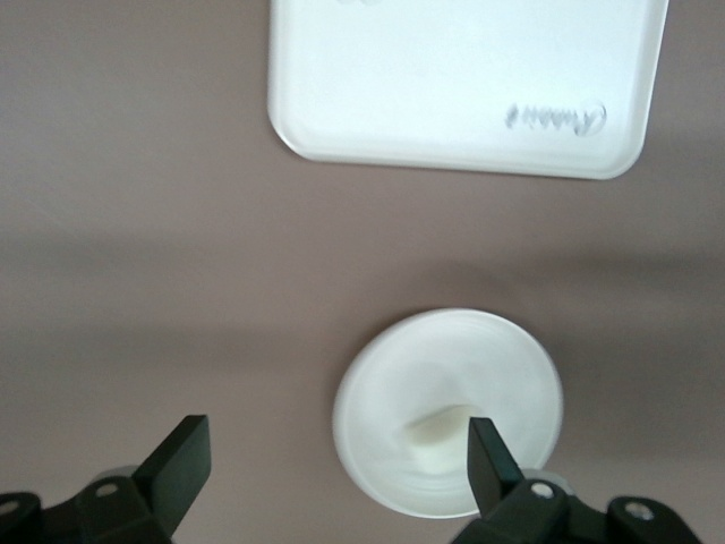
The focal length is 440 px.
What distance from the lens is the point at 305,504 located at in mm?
411

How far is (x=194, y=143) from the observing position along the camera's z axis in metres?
0.342

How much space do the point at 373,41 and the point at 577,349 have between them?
0.320 m

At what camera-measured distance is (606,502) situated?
0.441m

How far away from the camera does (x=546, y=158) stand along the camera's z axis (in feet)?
1.181

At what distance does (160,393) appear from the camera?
37.8 cm

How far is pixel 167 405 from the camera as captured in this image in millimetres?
381

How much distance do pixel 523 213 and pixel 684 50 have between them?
7.24 inches

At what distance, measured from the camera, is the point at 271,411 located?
39.0cm

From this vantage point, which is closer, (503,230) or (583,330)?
(503,230)

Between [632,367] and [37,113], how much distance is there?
0.550 metres

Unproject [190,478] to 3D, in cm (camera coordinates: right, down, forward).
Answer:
(-5.4, 6.2, 13.5)

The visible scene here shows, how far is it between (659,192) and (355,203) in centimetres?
26.7

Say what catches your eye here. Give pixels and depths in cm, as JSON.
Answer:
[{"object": "plate", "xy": [511, 366], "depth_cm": 39.6}]

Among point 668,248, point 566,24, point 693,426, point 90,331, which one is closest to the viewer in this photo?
point 566,24

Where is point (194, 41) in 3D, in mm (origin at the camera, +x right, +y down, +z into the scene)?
(-130, -178, 328)

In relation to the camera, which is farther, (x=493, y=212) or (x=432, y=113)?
(x=493, y=212)

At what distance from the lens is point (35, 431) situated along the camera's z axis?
0.375 m
